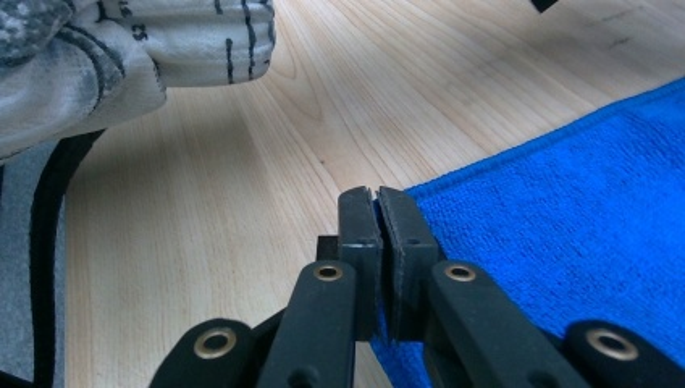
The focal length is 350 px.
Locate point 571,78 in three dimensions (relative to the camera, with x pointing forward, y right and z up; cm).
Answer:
(18.3, 12.1, 6.1)

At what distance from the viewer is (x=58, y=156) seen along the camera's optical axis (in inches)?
6.67

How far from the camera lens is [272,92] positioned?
20.1 centimetres

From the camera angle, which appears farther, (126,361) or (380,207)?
(126,361)

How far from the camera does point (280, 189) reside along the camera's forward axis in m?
0.16

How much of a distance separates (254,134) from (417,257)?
13.1cm

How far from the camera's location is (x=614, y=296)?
0.395 ft

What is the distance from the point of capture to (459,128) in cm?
17.1

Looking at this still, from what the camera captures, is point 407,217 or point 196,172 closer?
point 407,217

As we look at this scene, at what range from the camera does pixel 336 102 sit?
19.1 centimetres

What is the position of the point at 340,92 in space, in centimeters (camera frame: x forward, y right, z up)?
(19.5, -0.1, 5.6)

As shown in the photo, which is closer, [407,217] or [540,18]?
[407,217]

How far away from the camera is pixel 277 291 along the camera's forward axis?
13.3 centimetres

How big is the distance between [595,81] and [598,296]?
0.12 meters

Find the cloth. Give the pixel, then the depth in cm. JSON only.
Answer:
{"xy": [582, 219], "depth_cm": 13.8}

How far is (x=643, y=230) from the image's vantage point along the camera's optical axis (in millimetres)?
132

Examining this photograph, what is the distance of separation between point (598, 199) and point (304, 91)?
0.15 meters

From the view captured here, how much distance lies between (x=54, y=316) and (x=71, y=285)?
12 millimetres

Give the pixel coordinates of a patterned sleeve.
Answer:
[121, 55]
